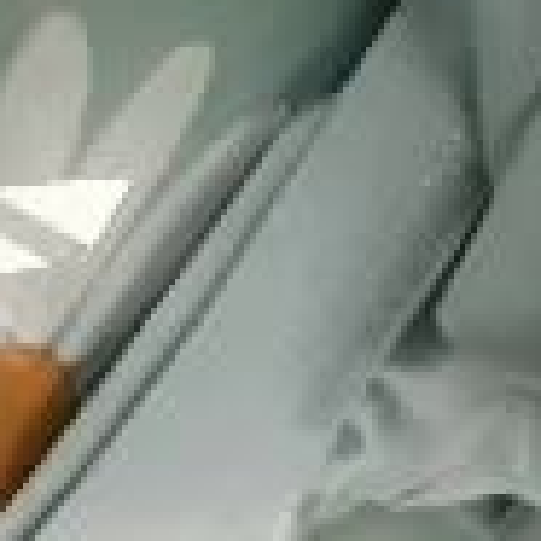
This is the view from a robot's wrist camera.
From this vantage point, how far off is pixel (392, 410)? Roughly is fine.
The camera is 0.25 m from pixel (392, 410).
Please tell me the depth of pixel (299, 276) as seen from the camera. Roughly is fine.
Estimated at 0.21 m.
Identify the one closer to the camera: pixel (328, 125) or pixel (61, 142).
Pixel (61, 142) is the nearer one.
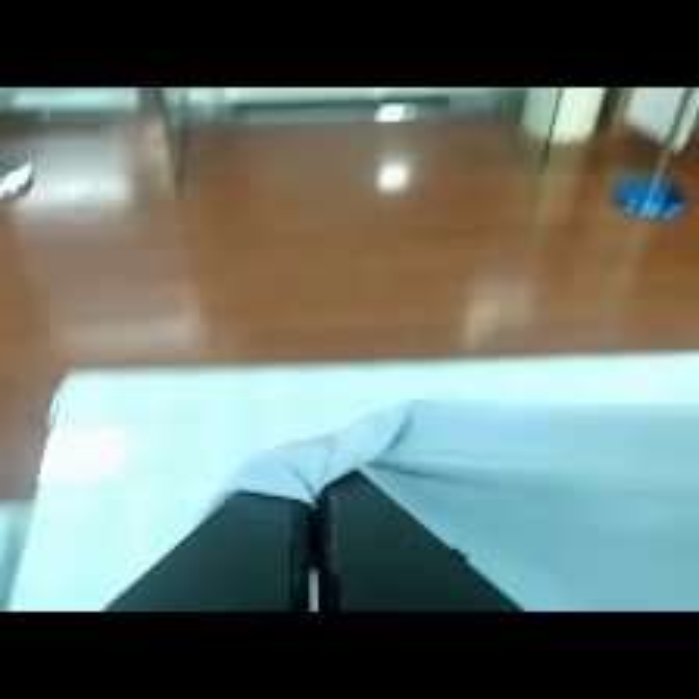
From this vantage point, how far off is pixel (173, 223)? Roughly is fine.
The camera is 1.16 m from pixel (173, 223).
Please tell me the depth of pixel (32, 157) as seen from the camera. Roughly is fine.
Estimated at 1.31 m.
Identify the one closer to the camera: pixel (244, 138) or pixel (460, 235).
Pixel (460, 235) is the nearer one.
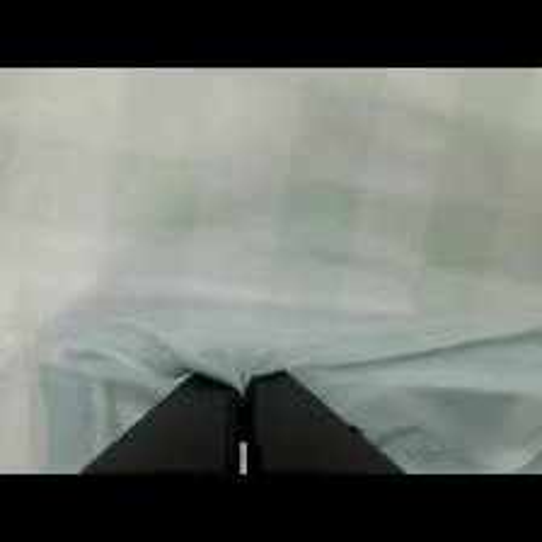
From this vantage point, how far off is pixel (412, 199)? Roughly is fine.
The camera is 0.28 m from pixel (412, 199).
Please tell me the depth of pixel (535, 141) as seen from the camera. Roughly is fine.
Estimated at 0.29 m.
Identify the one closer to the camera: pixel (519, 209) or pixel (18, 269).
Pixel (18, 269) is the nearer one.
